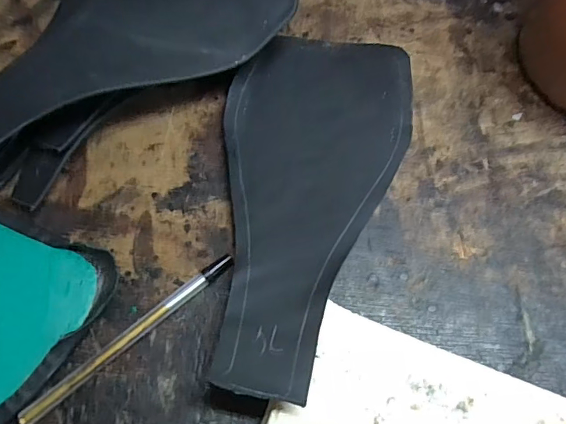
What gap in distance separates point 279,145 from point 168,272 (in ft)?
0.31

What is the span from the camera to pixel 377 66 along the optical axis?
279mm

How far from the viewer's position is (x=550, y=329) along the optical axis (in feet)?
0.74

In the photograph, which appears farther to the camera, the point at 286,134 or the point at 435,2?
the point at 435,2

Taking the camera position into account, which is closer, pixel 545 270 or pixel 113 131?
pixel 545 270

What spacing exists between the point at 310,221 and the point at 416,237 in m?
0.06

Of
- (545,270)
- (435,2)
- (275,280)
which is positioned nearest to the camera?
(275,280)

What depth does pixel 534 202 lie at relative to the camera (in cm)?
25.4

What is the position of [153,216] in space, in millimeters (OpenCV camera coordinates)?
(-70, 2, 246)

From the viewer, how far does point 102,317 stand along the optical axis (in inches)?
8.83

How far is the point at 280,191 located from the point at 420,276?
0.283 feet

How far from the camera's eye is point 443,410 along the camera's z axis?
19.1 centimetres

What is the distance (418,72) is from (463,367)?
179 millimetres

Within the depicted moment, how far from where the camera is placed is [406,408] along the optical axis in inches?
7.51

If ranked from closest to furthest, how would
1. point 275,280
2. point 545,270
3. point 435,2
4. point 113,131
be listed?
point 275,280 → point 545,270 → point 113,131 → point 435,2

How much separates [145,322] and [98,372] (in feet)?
0.10

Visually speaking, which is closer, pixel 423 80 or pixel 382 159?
pixel 382 159

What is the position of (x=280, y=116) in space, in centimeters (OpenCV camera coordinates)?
(-0.2, -5.7, 26.9)

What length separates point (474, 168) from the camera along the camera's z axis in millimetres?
261

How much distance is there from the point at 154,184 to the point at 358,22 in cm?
17.2

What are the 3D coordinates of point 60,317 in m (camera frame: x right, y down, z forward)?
(-0.108, 0.051, 0.219)

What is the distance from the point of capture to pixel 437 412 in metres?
0.19

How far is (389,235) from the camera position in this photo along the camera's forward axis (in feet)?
0.81
